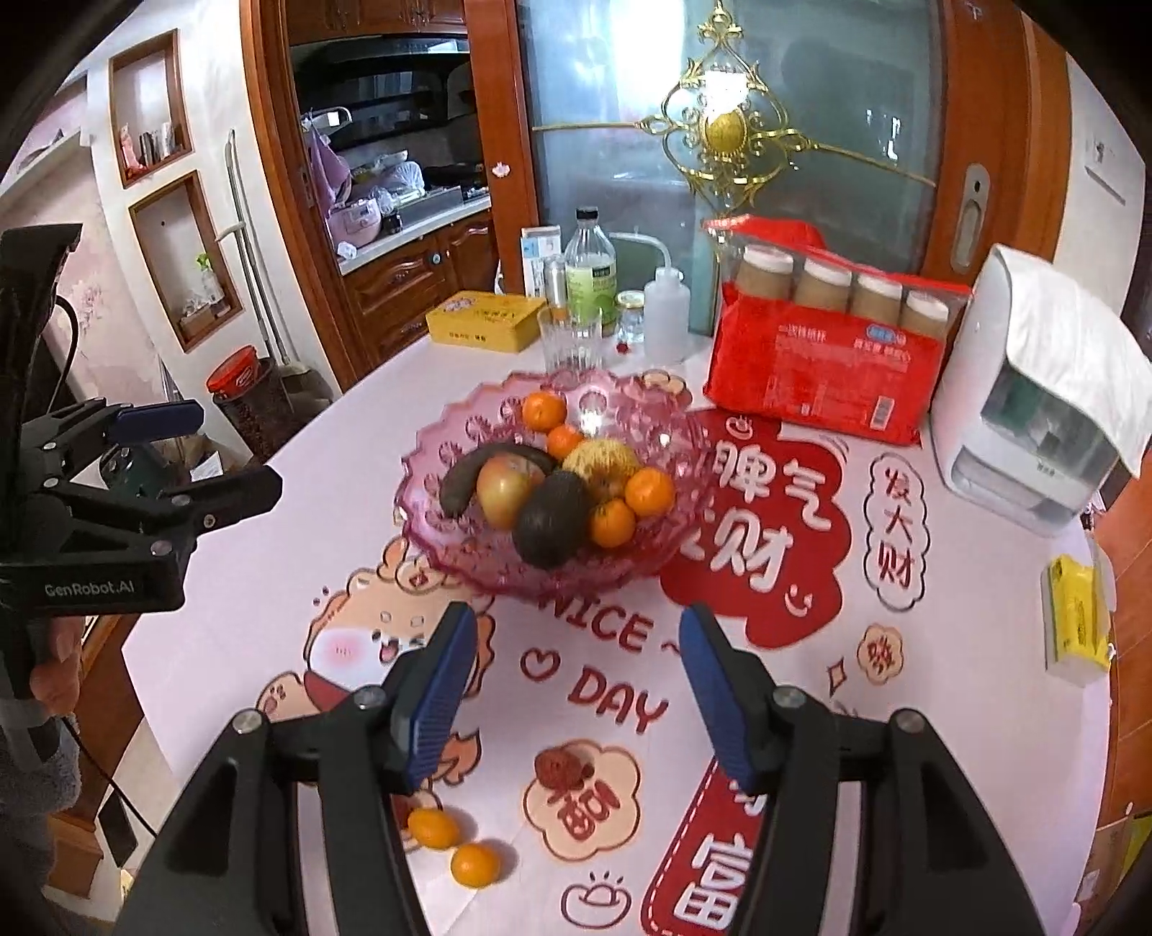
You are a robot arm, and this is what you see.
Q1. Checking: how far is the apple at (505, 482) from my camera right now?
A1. 36.0 centimetres

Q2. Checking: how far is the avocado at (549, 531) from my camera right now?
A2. 32.9 centimetres

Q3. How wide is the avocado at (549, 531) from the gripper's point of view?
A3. 7.5 centimetres

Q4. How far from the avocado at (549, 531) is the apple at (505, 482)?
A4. 6.2 centimetres

